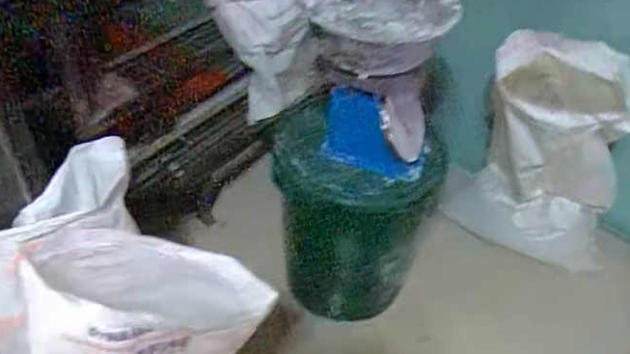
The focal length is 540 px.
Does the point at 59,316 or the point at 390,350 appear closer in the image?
the point at 59,316

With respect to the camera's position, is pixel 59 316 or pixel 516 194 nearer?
pixel 59 316

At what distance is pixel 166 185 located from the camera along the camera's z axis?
1921 millimetres

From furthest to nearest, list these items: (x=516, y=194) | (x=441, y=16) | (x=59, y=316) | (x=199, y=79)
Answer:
(x=199, y=79), (x=516, y=194), (x=441, y=16), (x=59, y=316)

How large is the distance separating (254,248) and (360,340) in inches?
19.61

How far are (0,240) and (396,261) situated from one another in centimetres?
111.9

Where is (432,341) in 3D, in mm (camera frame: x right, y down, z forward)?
(419, 585, 1941)

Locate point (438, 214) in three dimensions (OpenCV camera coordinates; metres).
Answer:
(0.456, 0.139, 2.000)

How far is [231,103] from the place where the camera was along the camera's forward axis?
2177mm

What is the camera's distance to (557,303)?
1875mm

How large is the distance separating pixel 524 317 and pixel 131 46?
1798 mm

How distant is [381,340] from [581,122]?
101.6 centimetres

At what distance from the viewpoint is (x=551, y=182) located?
165.5 centimetres

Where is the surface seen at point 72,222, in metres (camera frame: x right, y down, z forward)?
(-0.462, 0.086, 1.064)

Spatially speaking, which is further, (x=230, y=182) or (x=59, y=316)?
(x=230, y=182)

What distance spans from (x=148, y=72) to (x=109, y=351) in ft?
5.035

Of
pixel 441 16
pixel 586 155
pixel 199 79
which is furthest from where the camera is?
pixel 199 79

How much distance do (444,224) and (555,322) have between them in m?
0.495

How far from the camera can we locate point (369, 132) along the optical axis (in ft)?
4.740

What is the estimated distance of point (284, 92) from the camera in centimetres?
192.9

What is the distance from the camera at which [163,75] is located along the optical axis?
222.8cm

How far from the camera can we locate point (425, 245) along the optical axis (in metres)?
2.011

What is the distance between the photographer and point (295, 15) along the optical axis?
1.776m
